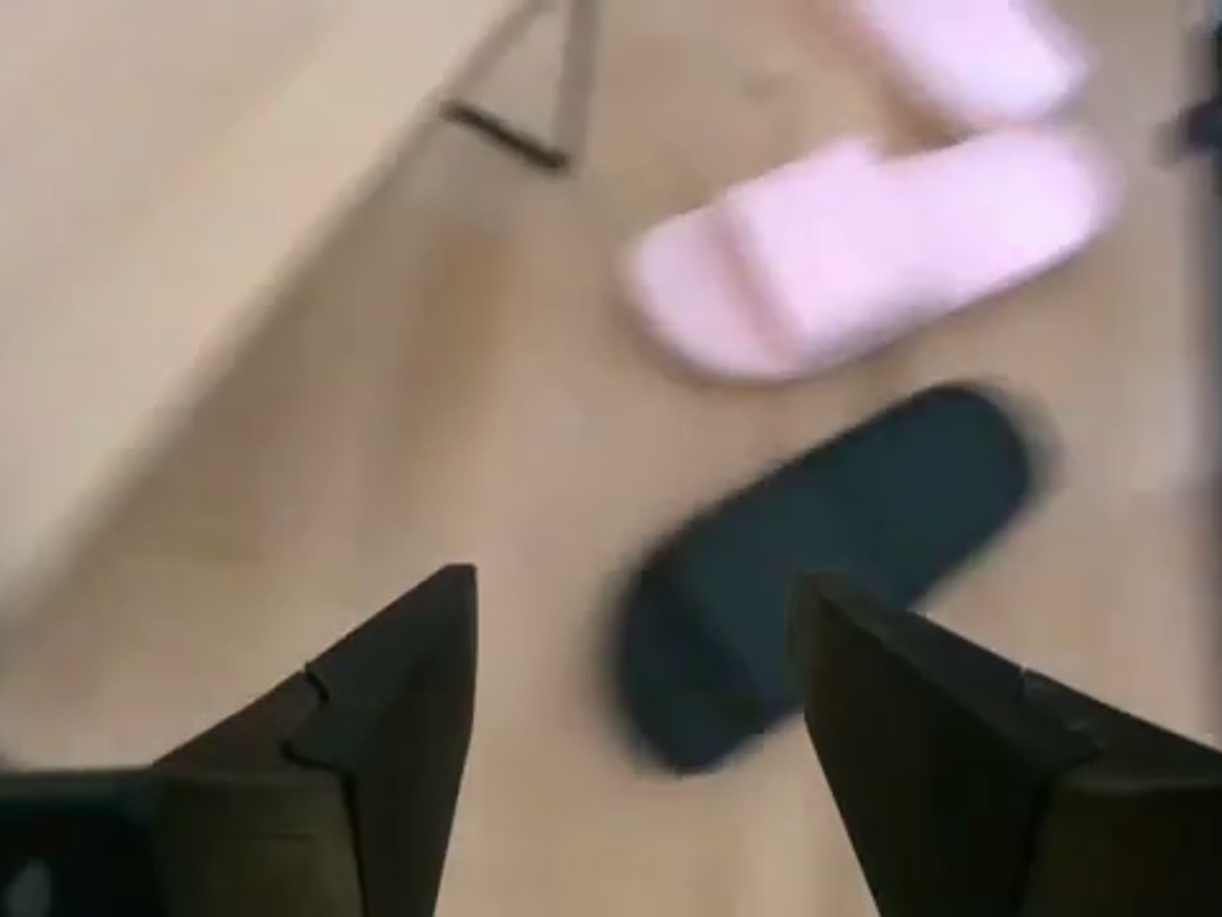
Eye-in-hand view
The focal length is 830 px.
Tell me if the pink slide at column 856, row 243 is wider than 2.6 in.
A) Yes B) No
A

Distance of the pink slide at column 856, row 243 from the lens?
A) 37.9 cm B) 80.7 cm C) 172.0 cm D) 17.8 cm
A

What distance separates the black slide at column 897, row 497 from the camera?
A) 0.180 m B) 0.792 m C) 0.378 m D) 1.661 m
C

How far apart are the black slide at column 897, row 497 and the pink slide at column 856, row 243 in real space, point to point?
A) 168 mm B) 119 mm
B

